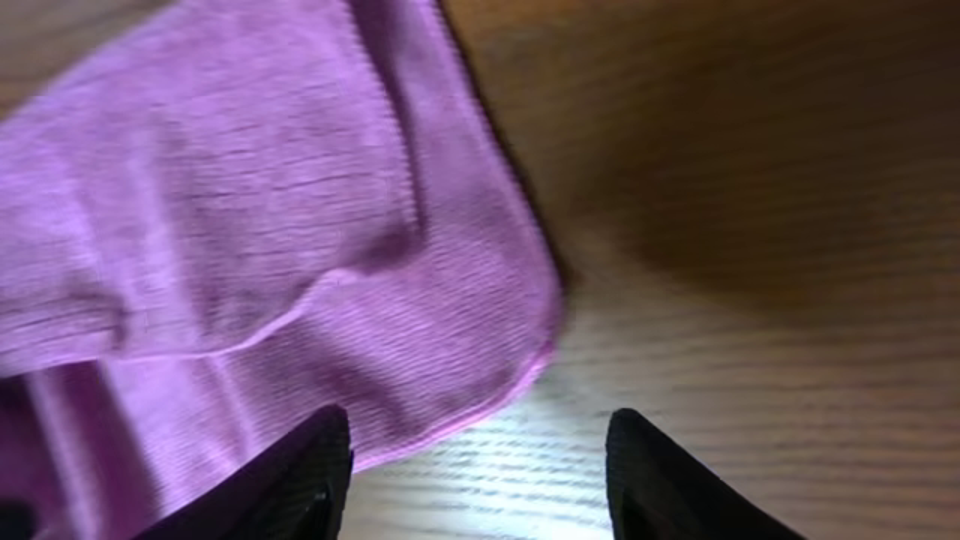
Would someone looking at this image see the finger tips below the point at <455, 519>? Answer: No.
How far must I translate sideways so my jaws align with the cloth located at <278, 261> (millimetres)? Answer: 70mm left or so.
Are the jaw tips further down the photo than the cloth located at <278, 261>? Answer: Yes.
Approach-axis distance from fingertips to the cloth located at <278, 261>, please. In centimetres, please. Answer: Estimated 8.5cm.
